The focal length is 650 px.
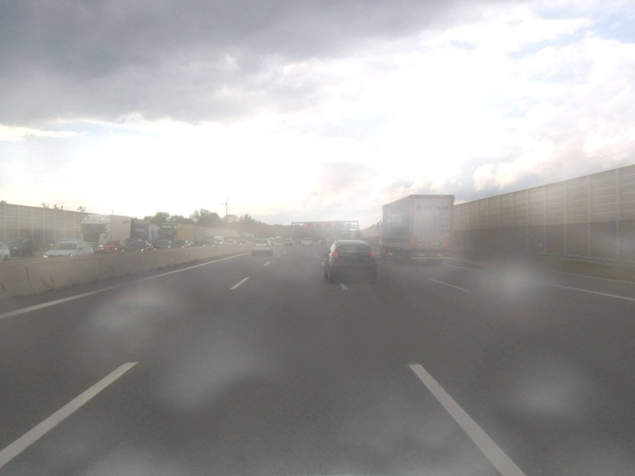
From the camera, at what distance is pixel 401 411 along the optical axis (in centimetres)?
585

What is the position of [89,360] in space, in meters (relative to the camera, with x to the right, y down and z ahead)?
(-2.83, 1.45, 8.09)

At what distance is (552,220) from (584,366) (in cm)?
4524

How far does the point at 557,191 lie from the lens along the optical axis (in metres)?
49.5

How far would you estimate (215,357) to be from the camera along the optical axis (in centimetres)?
828

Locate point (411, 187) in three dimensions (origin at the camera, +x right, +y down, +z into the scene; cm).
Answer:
(537, -276, 3724)

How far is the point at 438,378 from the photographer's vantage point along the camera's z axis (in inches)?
286

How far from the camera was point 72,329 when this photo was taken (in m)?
11.0

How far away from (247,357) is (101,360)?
183 cm

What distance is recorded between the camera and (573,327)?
11.6m

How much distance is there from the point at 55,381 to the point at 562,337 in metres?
7.40

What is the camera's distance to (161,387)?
6720mm

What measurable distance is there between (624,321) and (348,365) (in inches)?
285

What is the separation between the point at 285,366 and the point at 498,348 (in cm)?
317

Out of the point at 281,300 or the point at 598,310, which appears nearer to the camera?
the point at 598,310

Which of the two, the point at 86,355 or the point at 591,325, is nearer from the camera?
the point at 86,355

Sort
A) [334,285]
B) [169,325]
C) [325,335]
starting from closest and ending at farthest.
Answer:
[325,335] → [169,325] → [334,285]

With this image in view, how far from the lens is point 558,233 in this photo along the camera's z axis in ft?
161

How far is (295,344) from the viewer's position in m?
9.39

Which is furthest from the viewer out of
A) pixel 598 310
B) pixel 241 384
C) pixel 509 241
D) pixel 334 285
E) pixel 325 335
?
pixel 509 241

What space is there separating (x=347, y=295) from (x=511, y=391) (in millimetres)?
11192

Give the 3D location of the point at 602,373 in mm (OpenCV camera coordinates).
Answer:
(3263, 1475, 7496)

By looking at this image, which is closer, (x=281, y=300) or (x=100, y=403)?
(x=100, y=403)
